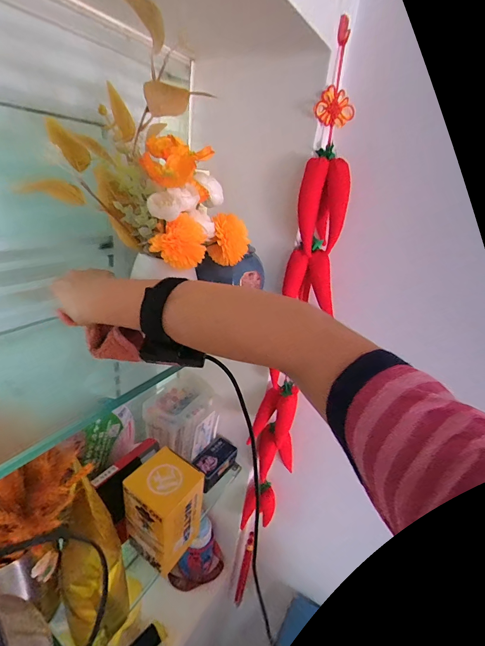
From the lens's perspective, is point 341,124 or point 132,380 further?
point 132,380

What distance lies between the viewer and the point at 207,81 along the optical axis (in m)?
0.536

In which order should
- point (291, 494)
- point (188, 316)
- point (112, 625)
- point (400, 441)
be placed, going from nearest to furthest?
point (400, 441), point (188, 316), point (112, 625), point (291, 494)

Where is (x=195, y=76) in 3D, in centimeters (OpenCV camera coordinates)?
(-8.0, -41.6, 54.2)

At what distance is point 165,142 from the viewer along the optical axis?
369 mm

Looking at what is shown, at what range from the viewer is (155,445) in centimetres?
64.2

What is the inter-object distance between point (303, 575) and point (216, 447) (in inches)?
16.04

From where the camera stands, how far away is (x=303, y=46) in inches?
16.65

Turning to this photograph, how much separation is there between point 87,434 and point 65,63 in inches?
21.81

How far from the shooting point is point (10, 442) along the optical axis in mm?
424

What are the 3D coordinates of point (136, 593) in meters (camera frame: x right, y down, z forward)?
(-0.243, 0.618, 0.732)

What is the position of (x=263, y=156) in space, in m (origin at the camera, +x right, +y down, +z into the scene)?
(0.034, -0.269, 0.518)

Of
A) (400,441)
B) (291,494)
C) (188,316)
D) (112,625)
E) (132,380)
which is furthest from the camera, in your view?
(291,494)

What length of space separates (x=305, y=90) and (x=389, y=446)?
472mm

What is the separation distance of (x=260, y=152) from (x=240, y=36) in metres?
0.157

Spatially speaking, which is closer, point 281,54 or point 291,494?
point 281,54

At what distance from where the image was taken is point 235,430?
737 millimetres

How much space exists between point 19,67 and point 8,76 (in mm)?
17

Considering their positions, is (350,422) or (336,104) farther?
(336,104)

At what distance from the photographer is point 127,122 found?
1.247ft

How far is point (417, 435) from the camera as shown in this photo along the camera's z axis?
212 mm

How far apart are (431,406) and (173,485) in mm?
439

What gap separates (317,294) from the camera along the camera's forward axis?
21.65 inches
